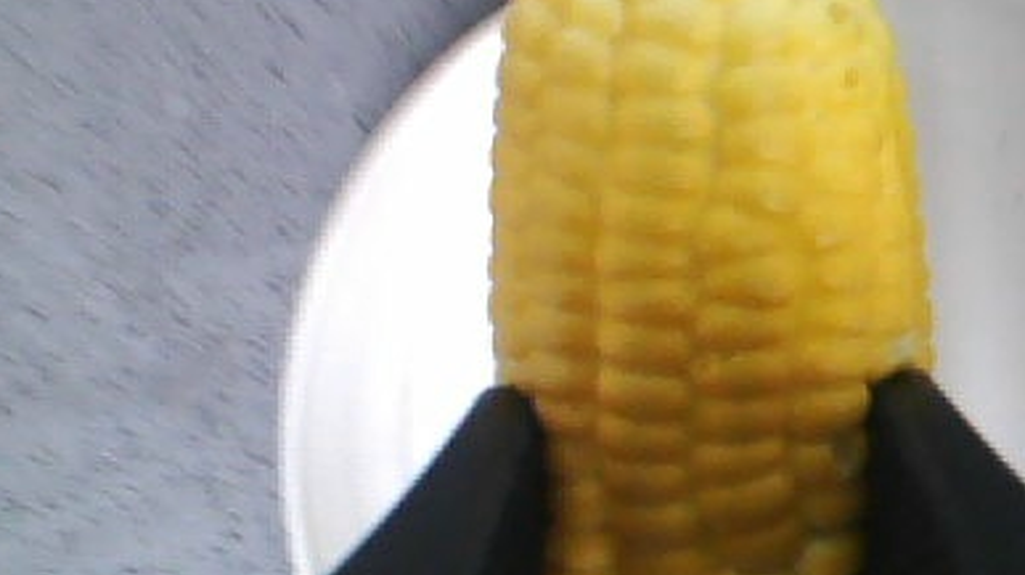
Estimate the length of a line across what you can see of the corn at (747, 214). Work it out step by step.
Real size: about 3.6 cm
Edges: (496, 214), (917, 214)
Size in pixels = 917 - 496 = 421 px
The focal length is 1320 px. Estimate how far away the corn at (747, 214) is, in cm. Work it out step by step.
Distance from the camera = focal length * real size / size in pixels = 1320 * 3.6 / 421 = 11.3 cm
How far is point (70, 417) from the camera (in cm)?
28.8
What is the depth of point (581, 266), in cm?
10.7
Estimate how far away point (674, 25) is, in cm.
10.6
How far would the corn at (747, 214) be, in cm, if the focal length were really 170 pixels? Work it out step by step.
Distance from the camera = focal length * real size / size in pixels = 170 * 3.6 / 421 = 1.5 cm
